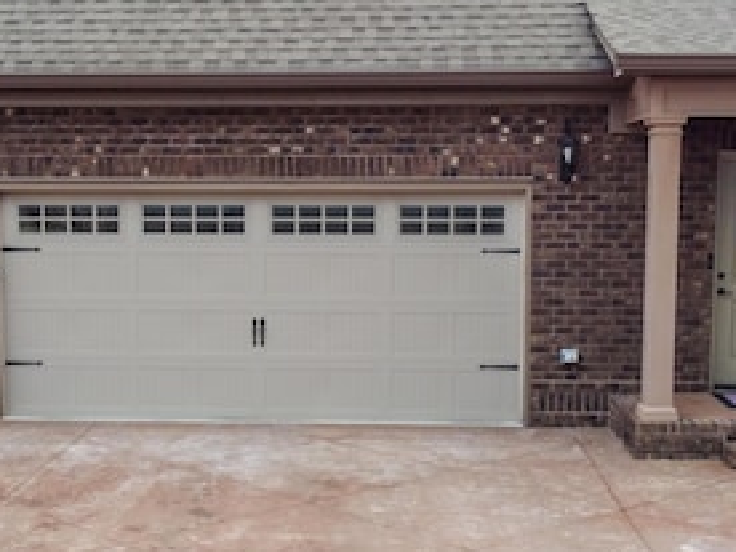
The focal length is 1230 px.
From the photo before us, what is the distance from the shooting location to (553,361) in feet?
32.7

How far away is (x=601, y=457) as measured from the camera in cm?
894

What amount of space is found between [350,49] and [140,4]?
6.30 ft

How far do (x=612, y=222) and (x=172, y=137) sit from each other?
142 inches

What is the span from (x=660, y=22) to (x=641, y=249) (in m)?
1.76

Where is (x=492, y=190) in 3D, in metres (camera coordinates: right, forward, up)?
(0.99, 9.94, 0.68)

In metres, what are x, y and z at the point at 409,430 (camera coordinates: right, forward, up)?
(0.33, 9.94, -1.26)

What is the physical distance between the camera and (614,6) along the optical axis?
9.89 meters

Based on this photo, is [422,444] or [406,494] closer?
[406,494]

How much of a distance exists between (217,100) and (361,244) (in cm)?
164

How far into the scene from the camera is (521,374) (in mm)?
10063

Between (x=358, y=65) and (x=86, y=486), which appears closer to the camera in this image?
(x=86, y=486)

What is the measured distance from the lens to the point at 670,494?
7.93 m

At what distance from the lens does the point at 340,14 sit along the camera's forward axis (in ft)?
33.1

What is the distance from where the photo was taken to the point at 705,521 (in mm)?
7313

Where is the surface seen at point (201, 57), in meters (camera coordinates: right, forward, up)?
(-1.32, 9.71, 1.72)

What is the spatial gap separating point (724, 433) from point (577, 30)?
333 centimetres

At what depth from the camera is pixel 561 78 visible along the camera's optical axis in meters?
9.43

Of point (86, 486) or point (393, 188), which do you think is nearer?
point (86, 486)

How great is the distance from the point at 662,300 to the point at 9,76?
5284 millimetres

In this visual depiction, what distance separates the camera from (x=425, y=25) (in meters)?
9.94
